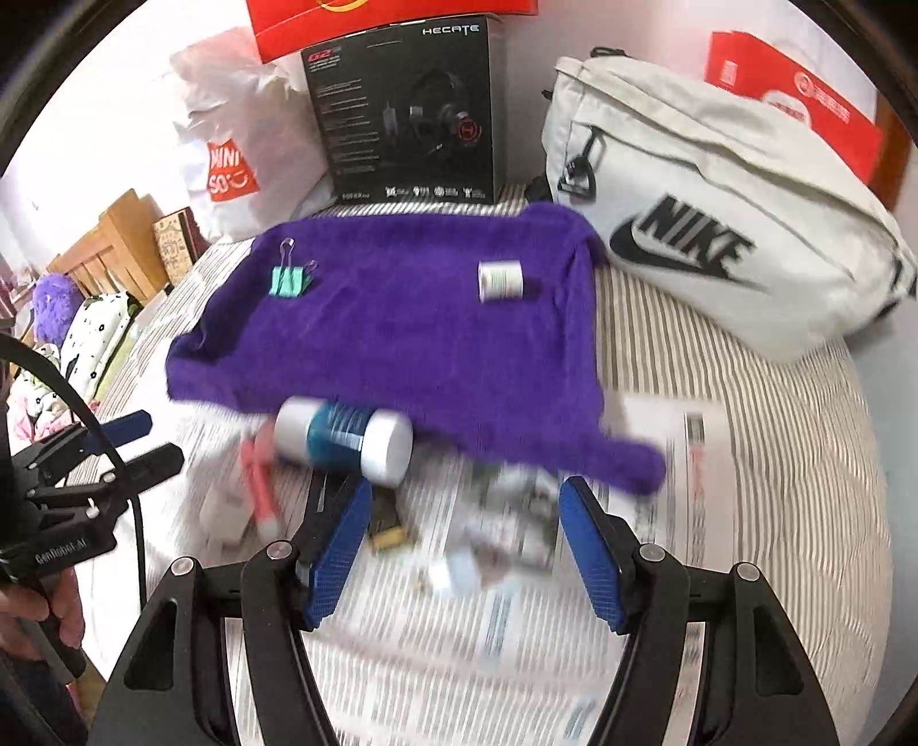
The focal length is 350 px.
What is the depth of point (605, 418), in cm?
21.4
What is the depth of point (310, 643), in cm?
14.4
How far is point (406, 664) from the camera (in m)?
0.138
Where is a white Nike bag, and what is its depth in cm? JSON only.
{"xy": [718, 230], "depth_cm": 19.6}
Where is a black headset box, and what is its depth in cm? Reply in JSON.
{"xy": [408, 115], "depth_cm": 29.2}
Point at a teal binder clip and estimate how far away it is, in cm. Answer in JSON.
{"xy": [290, 280], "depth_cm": 29.7}
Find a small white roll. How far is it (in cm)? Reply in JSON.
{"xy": [501, 280], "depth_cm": 25.4}
